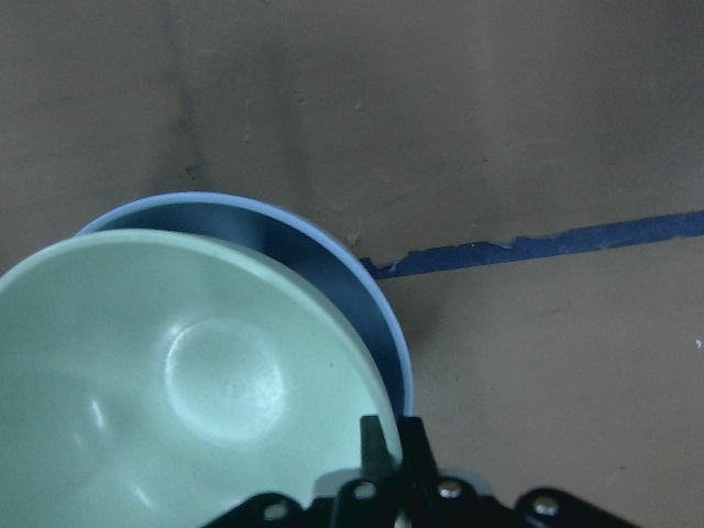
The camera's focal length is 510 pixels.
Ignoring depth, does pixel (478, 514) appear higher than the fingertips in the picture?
no
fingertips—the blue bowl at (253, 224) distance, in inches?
3.7
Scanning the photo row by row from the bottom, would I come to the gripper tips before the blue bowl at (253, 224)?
yes
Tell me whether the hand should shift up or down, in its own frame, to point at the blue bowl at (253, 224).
up
